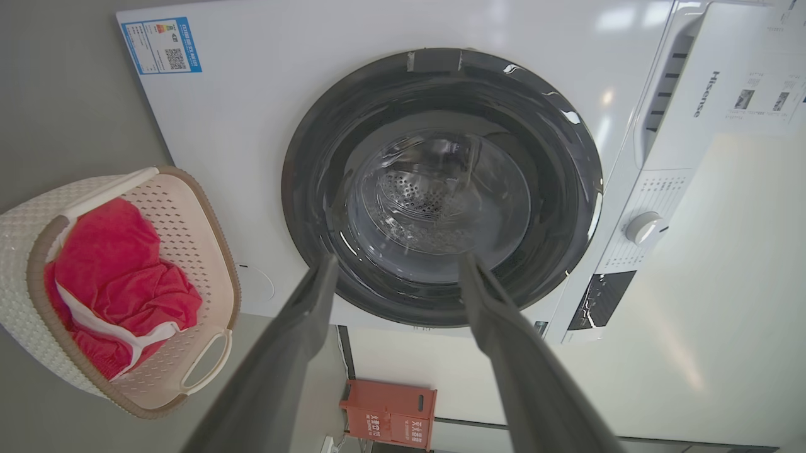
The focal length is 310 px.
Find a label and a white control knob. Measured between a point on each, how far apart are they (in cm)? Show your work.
Label: pixel (158, 38), depth ≈ 45.0 cm
White control knob: pixel (642, 231), depth ≈ 51.1 cm
Difference across the image ≈ 81.7 cm
Depth difference = 51.1 - 45.0 = 6.1 cm
Straight-line distance = sqrt(difference across the image^2 + depth difference^2) = sqrt(81.7^2 + 6.1^2) = 81.9 cm
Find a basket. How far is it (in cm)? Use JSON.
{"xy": [160, 189], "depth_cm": 45.7}
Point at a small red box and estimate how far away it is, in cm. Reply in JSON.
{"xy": [390, 408], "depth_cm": 195.7}
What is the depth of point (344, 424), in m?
2.051
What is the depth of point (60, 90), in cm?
39.6
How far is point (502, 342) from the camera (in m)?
0.082
